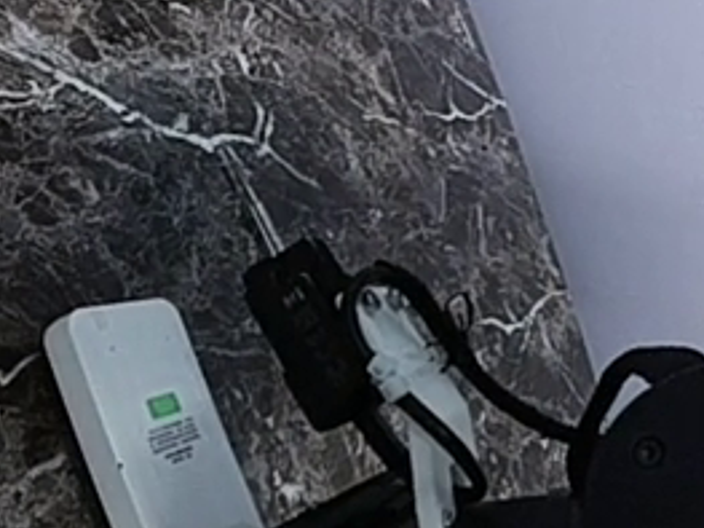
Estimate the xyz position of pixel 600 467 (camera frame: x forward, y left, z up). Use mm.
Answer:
(169, -48, -39)

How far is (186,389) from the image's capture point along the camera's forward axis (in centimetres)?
31.0

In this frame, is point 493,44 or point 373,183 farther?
point 493,44

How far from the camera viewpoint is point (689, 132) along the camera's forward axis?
0.795 metres

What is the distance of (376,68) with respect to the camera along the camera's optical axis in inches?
23.40

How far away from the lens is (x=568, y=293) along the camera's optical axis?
775 millimetres

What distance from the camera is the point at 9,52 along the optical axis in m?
0.327

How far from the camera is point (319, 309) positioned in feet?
0.835

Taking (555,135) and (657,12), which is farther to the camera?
(555,135)

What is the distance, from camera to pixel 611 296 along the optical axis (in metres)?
0.835

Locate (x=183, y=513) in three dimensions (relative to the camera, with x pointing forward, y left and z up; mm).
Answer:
(286, 55, -80)

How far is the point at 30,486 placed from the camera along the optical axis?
0.273 meters

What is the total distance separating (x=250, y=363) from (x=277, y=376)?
0.017 m

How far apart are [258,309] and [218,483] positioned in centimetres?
7.4

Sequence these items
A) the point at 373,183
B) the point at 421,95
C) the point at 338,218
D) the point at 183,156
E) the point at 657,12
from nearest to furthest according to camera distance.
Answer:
the point at 183,156, the point at 338,218, the point at 373,183, the point at 421,95, the point at 657,12

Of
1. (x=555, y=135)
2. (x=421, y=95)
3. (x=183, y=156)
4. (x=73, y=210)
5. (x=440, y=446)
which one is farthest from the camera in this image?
(x=555, y=135)

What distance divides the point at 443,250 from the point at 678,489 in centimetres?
42.6

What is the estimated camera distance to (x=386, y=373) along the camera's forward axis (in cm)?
24.9

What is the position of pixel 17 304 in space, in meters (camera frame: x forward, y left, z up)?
(0.294, 0.112, -0.013)

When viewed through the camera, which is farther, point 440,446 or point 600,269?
point 600,269

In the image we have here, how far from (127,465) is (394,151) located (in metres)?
0.342

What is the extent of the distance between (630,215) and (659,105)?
10.6 cm

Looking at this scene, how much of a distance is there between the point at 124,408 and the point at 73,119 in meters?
0.125
